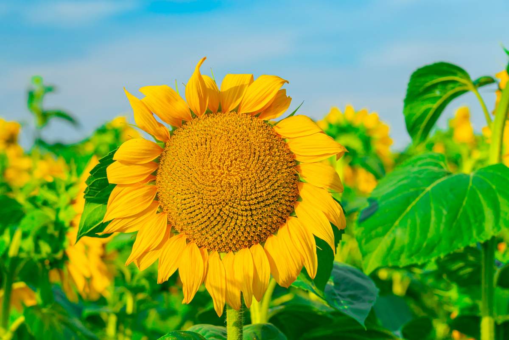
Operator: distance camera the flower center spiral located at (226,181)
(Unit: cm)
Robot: Its depth is about 70.5 cm.
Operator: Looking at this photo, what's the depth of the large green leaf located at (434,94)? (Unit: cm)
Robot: Roughly 99.7 cm from the viewpoint.
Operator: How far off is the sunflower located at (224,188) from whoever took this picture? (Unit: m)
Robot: Estimated at 0.704 m.
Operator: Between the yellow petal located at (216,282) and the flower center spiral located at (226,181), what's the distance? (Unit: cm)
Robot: Looks like 8.6 cm.
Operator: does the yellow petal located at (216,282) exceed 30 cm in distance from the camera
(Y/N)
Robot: Y
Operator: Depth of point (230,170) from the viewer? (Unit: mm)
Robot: 709 mm from the camera.
